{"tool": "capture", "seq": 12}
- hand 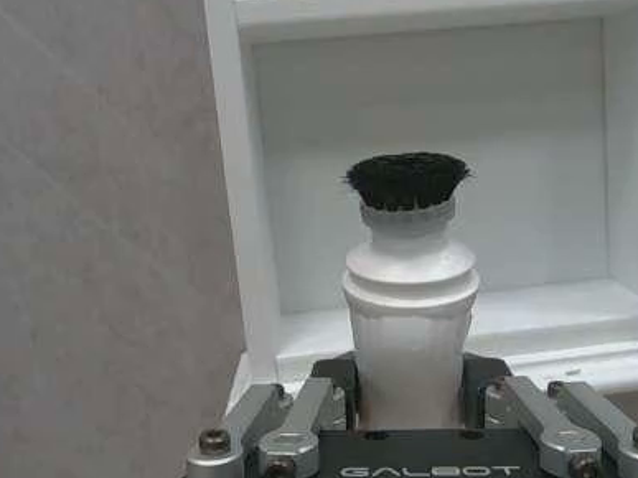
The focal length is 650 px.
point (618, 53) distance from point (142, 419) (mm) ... 444
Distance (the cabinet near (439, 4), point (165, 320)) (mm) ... 298
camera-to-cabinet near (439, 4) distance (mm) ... 385
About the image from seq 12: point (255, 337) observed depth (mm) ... 396
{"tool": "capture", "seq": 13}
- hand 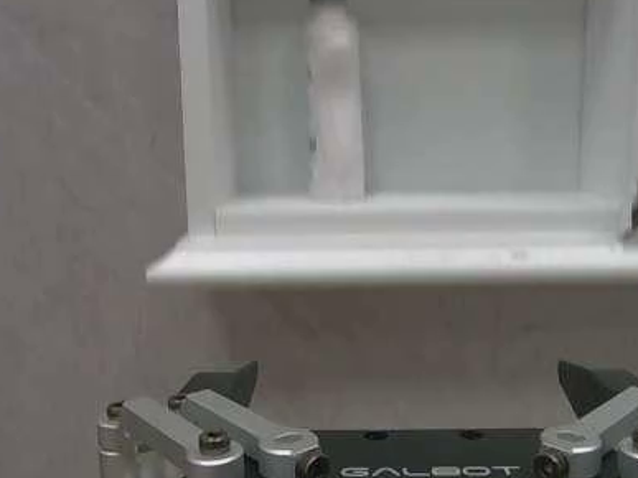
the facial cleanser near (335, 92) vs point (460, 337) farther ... point (460, 337)
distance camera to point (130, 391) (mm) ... 552
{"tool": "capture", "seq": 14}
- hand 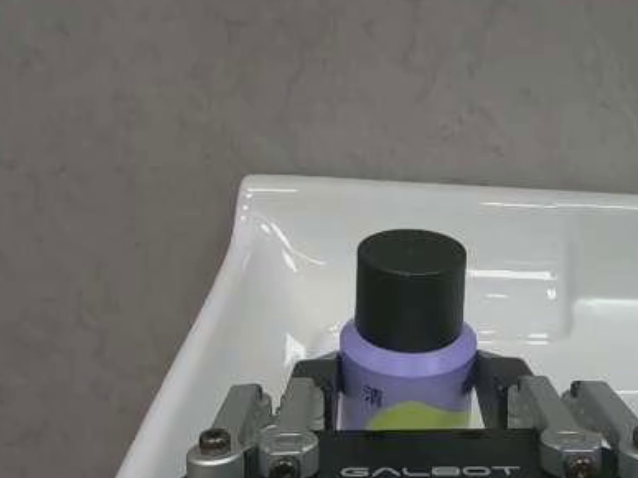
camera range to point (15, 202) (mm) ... 466
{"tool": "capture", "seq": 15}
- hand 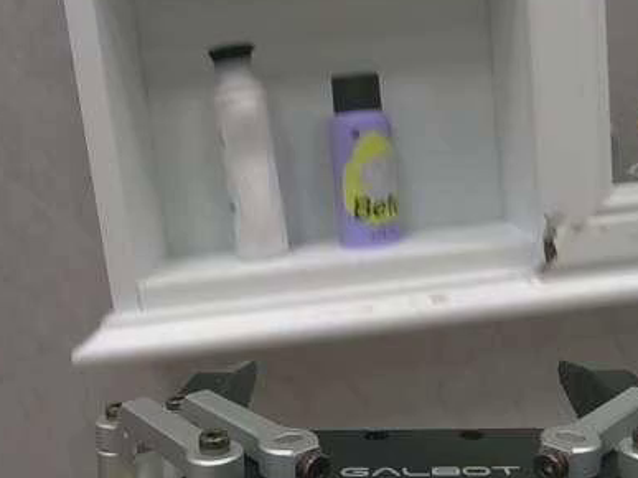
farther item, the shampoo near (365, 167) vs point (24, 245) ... point (24, 245)
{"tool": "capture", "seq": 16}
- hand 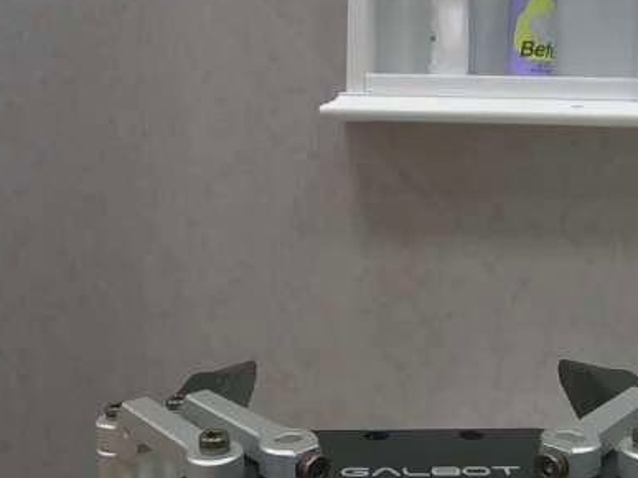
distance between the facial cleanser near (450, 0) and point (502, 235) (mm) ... 243
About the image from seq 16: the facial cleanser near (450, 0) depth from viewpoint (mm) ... 601
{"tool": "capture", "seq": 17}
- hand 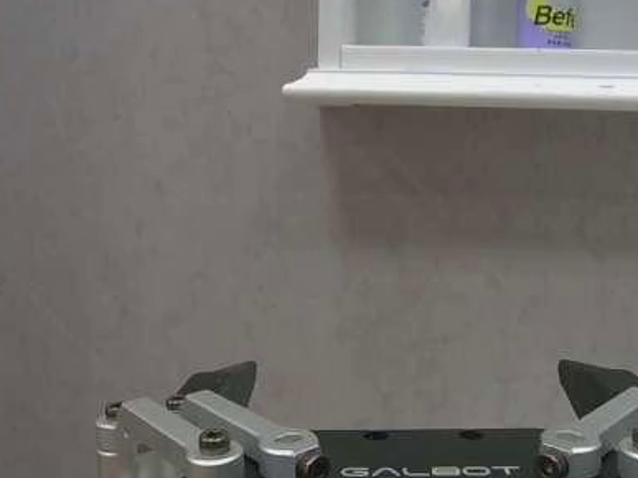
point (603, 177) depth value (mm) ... 536
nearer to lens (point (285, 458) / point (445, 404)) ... point (285, 458)
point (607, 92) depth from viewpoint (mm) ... 416
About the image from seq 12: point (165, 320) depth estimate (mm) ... 499
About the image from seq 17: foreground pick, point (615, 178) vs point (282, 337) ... point (615, 178)
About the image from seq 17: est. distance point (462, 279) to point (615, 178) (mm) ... 158
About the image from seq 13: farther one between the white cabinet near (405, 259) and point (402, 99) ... point (402, 99)
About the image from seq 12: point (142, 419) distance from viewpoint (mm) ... 514
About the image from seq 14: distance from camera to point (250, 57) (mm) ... 405
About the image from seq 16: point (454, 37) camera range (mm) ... 604
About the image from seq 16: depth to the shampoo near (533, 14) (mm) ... 583
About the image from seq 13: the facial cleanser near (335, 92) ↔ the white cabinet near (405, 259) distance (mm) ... 125
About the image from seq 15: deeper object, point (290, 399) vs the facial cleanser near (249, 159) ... point (290, 399)
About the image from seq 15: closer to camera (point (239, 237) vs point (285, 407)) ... point (239, 237)
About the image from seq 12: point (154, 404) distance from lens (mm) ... 511
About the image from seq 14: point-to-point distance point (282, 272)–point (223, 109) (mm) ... 113
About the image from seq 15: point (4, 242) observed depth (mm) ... 519
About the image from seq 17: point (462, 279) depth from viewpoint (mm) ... 578
